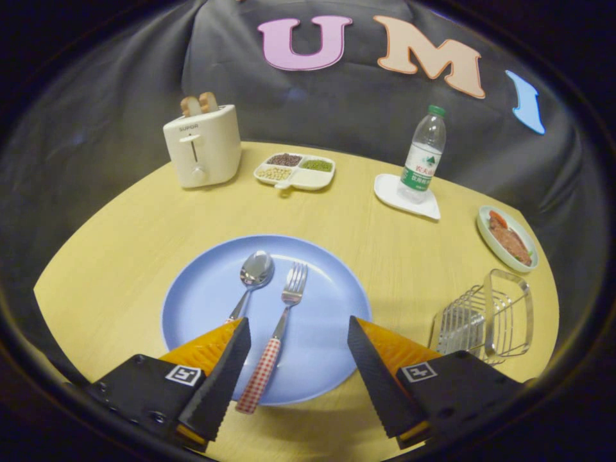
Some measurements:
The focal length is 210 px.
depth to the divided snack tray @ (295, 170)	434 mm.
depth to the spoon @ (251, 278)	224 mm.
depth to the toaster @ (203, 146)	328 mm.
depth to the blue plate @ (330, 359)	158 mm.
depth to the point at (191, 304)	191 mm.
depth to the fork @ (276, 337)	173 mm.
